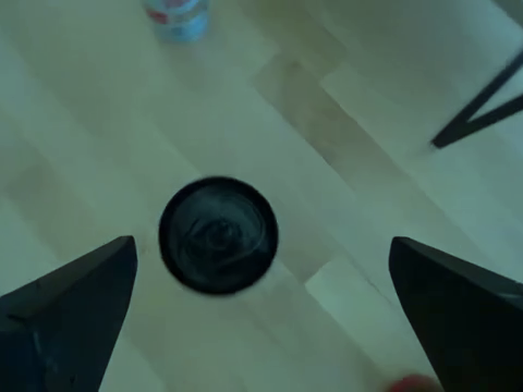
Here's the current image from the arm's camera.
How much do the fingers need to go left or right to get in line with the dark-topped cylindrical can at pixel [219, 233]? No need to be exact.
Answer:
24 millimetres left.
